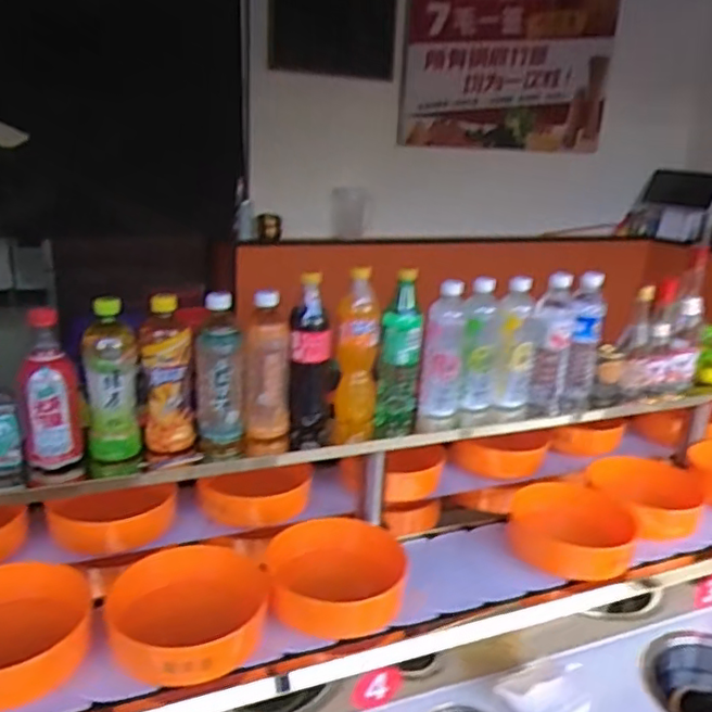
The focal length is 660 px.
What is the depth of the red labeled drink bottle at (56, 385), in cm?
89.3
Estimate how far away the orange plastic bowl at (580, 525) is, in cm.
110.7
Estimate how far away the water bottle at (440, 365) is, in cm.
107.9
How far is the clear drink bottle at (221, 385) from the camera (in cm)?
95.5
